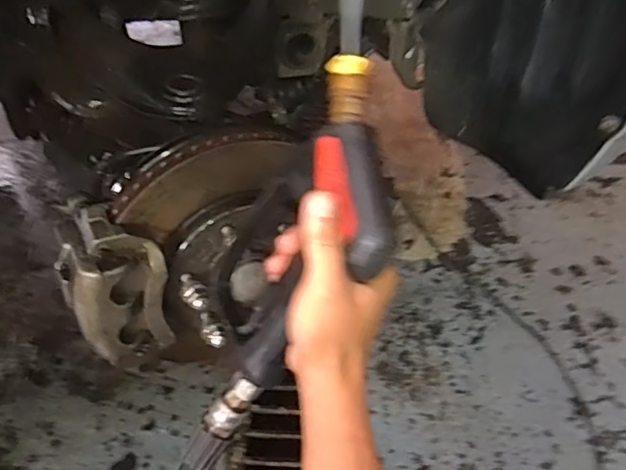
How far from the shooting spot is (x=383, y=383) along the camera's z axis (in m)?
1.05

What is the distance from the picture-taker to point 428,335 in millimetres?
1136

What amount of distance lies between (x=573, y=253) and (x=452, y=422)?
1.830 ft

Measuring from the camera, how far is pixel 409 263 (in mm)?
1269

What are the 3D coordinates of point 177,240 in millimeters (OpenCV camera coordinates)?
(-143, 6, 598)

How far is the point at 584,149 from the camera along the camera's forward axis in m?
0.66

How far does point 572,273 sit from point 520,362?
311mm

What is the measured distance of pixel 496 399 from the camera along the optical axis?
3.324 ft

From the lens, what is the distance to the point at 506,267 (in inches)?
50.54

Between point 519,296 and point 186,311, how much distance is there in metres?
0.81

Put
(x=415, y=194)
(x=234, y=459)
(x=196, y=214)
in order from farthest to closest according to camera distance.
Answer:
(x=415, y=194)
(x=234, y=459)
(x=196, y=214)

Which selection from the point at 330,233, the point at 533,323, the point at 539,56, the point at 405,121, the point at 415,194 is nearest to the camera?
the point at 330,233

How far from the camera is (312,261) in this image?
1.192 ft

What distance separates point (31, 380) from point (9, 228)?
0.47 metres

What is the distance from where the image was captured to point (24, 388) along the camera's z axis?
0.99m

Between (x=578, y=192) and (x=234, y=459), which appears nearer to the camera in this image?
(x=234, y=459)

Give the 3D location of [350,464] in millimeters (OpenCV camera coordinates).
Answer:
(24, 146, 362)

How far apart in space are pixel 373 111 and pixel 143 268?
1301 mm

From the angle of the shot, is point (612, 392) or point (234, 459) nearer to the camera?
point (234, 459)

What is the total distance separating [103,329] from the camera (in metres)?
0.58

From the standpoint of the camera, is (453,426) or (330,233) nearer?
(330,233)

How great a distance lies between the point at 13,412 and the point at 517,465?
0.84m

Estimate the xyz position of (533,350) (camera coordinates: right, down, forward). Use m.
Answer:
(0.428, 0.225, 1.102)
